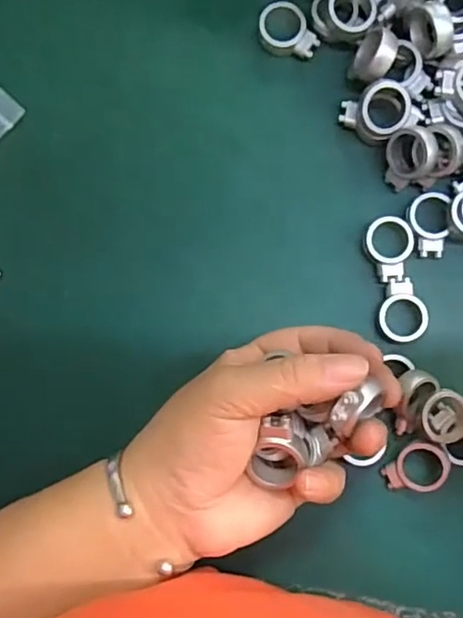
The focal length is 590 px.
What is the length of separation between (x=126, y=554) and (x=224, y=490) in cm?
4.6

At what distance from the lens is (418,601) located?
29.4cm

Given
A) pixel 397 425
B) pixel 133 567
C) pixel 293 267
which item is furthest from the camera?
pixel 293 267

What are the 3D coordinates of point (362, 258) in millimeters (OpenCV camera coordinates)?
(71, -27, 316)

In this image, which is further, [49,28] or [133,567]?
[49,28]

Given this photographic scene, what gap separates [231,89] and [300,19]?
5.2 centimetres

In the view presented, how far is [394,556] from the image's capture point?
29.7 cm

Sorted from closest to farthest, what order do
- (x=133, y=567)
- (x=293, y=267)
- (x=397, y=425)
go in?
(x=133, y=567) < (x=397, y=425) < (x=293, y=267)

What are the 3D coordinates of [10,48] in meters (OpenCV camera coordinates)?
(-0.118, -0.140, 0.341)

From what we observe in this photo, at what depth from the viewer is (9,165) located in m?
0.332

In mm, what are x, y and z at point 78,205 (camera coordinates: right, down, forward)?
(-80, -54, 329)

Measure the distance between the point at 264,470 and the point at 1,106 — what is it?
0.782 ft

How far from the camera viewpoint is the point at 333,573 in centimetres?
29.8

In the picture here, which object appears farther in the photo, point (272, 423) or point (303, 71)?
point (303, 71)

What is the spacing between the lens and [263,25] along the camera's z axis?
327mm

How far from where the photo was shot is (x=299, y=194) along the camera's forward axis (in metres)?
0.325

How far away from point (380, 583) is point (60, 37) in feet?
1.115

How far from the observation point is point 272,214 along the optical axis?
0.328 metres

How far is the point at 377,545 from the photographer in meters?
0.297

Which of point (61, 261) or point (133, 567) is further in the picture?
point (61, 261)

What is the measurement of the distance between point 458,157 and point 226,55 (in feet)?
0.455

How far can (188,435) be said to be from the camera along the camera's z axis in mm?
228

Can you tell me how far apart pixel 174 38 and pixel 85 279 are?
14.2cm
